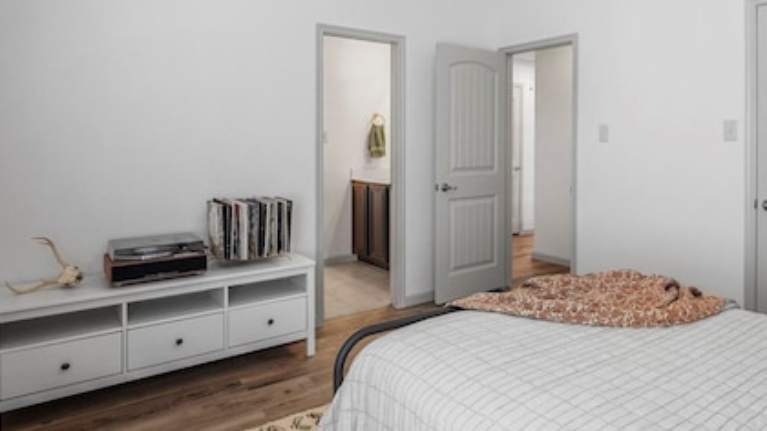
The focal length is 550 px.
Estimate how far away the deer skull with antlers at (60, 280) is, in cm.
264.3
